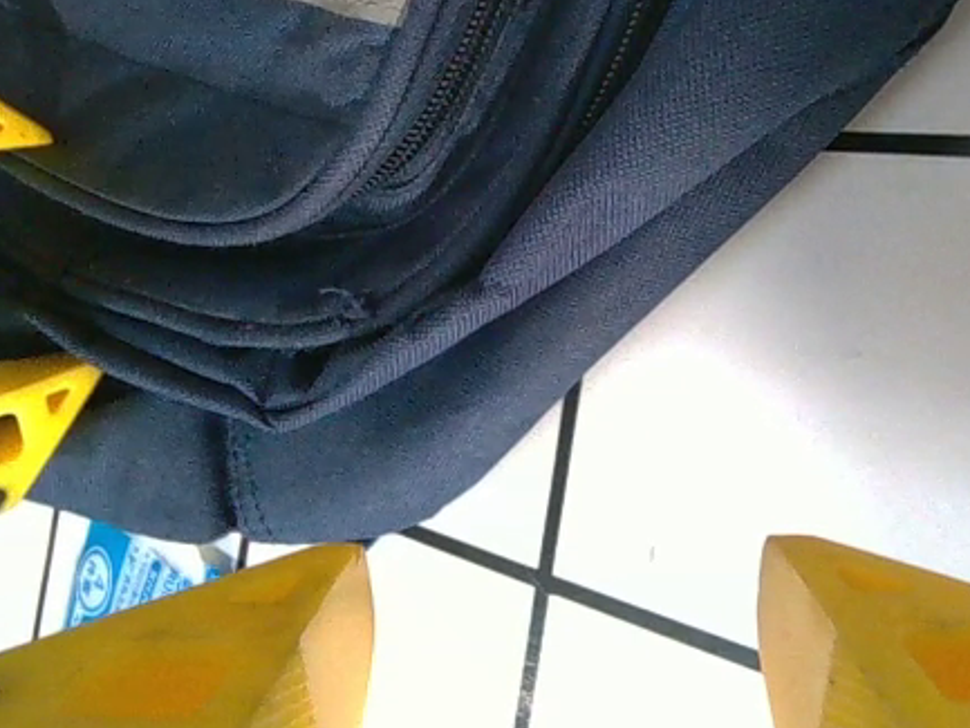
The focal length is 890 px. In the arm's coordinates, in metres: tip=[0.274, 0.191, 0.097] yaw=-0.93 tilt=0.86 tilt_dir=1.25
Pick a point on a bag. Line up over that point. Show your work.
Bag: at (420, 28)
Going straight down, the gripper lands at: (820, 520)
Gap right in the picture: about -0.035 m
Gap up in the picture: about 0.081 m
Picture right, in the arm's axes = (cos(yaw), sin(yaw)) = (cos(-0.93), sin(-0.93)) = (0.598, -0.802)
Picture up, in the arm's axes = (-sin(yaw), cos(yaw)) = (0.802, 0.598)
Move = gap right * picture right + gap up * picture up = -0.035 * (0.598, -0.802) + 0.081 * (0.802, 0.598) = (0.044, 0.077) m
Goal = tip + move = (0.274, 0.191) + (0.044, 0.077) = (0.318, 0.268) m
Length of the move = sqrt(0.044^2 + 0.077^2) = 0.089 m
Lined up before moving (within 0.02 m)? 0.089 >= 0.02, so no
